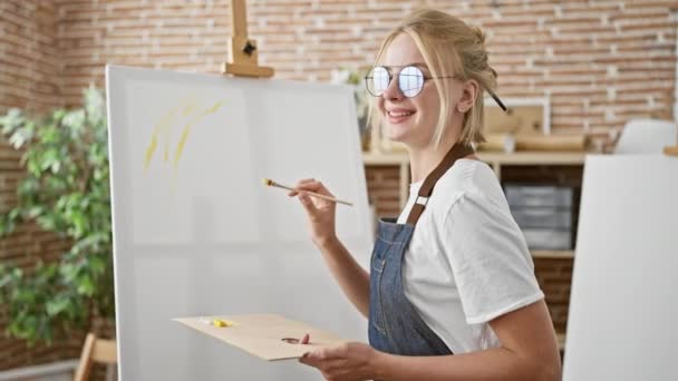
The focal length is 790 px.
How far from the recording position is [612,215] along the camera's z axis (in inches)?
79.0

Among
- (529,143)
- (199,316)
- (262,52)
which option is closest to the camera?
(199,316)

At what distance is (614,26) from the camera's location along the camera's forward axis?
165 inches

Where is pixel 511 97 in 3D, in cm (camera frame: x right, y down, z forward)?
(93, -50, 429)

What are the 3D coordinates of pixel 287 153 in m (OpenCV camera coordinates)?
(-0.14, -0.10, 2.08)

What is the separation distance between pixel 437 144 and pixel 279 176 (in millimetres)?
736

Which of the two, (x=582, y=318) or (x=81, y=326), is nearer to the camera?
(x=582, y=318)

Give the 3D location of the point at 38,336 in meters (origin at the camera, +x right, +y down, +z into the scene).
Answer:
(-1.49, 0.73, 3.94)

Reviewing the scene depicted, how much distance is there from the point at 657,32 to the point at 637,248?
254cm

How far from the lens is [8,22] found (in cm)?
425

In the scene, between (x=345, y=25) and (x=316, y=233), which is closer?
(x=316, y=233)

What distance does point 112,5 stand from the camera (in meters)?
4.75

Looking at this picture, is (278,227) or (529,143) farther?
(529,143)

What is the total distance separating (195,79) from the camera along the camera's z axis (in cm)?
194

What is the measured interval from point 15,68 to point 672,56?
3.52 meters

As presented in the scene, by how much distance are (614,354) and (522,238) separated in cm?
86

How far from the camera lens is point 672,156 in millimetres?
1948

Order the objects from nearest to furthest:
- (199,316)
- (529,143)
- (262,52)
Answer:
(199,316)
(529,143)
(262,52)

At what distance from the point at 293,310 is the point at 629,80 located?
286 cm

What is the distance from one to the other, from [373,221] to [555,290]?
1060mm

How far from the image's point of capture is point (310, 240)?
206cm

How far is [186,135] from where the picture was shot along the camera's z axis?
1.91m

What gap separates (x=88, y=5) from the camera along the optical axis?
479cm
